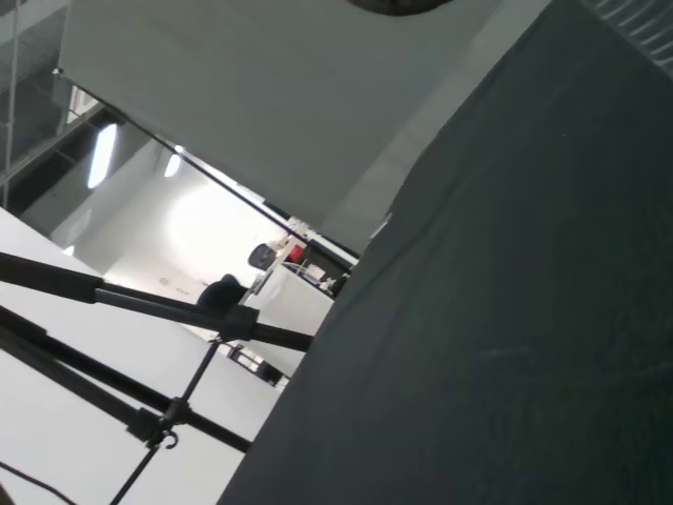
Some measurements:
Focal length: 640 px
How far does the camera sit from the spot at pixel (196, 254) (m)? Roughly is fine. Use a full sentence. The distance from the camera to the spot at pixel (196, 254) is 7.35 metres.
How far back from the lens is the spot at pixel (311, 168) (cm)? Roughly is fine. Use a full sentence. In this image, the depth of the spot at pixel (311, 168) is roughly 214 centimetres.
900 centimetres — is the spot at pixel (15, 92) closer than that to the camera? yes
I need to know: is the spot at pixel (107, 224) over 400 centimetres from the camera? yes
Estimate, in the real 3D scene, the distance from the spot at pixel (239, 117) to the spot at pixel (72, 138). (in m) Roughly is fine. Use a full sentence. distance from the spot at pixel (239, 117) to the spot at pixel (72, 138) is roughly 6.23 metres
